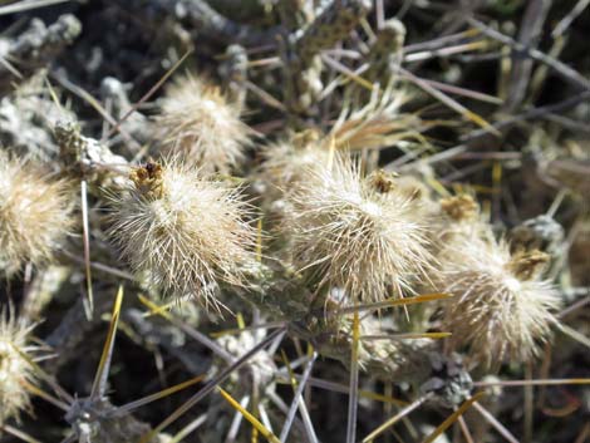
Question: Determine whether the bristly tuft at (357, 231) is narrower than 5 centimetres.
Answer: yes

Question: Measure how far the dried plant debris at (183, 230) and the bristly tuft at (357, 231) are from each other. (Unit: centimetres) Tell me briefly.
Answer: My estimate is 2.3 centimetres.

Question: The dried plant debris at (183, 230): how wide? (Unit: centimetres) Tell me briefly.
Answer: roughly 2.0 centimetres

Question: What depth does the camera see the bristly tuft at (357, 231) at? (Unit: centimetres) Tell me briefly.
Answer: The bristly tuft at (357, 231) sits about 13.4 centimetres away.

